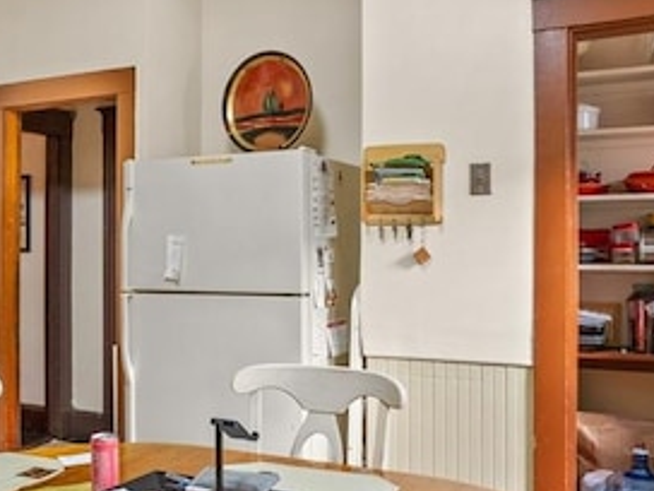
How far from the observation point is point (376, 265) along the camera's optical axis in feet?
9.72

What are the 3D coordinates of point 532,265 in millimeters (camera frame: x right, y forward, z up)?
(694, 2758, -71)

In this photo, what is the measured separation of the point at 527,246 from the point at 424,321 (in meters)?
0.45

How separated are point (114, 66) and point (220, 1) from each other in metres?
0.68

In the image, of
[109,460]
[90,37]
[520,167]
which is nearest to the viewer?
[109,460]

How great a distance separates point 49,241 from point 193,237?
2.25 m

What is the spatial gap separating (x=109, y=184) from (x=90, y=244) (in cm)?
42

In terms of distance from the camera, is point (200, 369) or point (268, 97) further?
point (268, 97)

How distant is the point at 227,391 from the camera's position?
2880 millimetres

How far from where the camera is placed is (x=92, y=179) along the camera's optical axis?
15.8ft

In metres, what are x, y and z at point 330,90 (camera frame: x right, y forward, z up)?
(0.01, 3.63, 0.72)

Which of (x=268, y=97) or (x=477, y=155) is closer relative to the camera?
(x=477, y=155)

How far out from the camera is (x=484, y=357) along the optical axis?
111 inches

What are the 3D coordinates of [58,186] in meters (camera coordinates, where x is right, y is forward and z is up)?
(-1.73, 4.82, 0.38)

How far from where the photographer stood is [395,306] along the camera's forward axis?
2930 millimetres

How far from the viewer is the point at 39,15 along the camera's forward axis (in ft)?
12.2

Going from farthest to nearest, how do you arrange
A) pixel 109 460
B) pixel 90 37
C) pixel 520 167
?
1. pixel 90 37
2. pixel 520 167
3. pixel 109 460

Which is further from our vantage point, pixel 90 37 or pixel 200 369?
pixel 90 37

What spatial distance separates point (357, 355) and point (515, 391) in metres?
0.59

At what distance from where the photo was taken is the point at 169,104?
3.64 meters

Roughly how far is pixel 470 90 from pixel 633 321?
159cm

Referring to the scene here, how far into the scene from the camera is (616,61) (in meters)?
3.86

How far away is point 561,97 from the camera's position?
2.73 m
